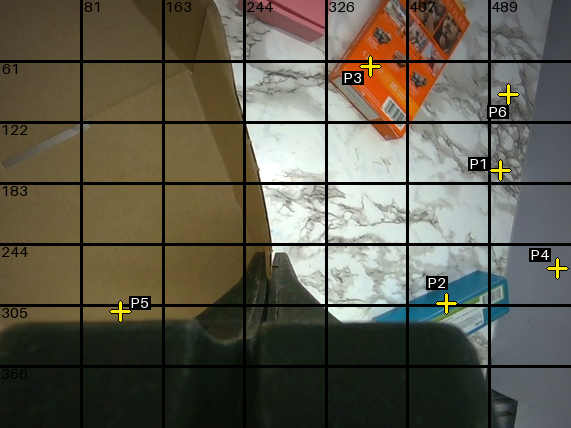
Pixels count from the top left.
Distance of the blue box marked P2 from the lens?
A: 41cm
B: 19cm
A
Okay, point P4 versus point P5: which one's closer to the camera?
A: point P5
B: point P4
A
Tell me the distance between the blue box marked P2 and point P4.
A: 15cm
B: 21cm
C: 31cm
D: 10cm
B
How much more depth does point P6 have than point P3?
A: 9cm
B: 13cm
B
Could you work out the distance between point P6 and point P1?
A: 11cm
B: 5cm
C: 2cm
A
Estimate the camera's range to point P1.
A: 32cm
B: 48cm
B
